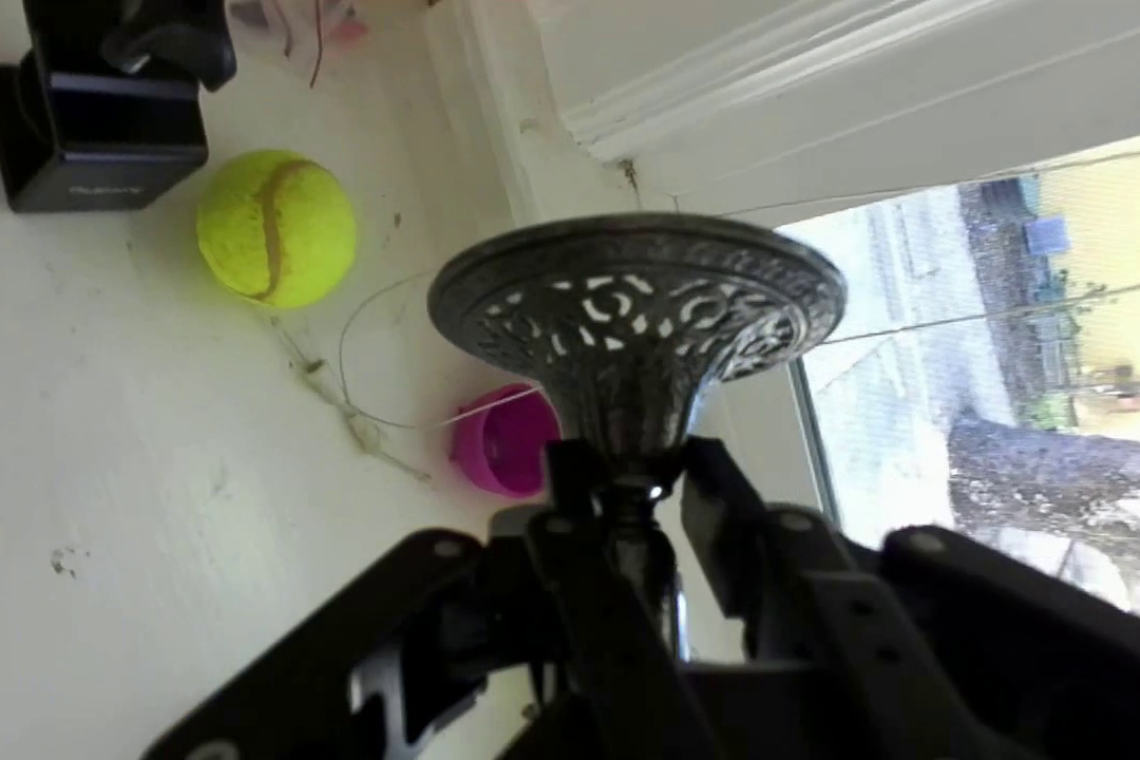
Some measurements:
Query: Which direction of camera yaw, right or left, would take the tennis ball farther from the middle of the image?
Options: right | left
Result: right
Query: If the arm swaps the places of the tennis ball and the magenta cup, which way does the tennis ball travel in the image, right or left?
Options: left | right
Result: right
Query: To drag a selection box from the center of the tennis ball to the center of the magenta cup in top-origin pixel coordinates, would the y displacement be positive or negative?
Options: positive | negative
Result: positive
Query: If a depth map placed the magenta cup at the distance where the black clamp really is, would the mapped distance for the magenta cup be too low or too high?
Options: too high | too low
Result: too low
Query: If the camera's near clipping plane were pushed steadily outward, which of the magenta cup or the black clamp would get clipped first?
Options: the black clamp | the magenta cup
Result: the black clamp
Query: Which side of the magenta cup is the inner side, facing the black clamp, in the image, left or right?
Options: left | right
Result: left
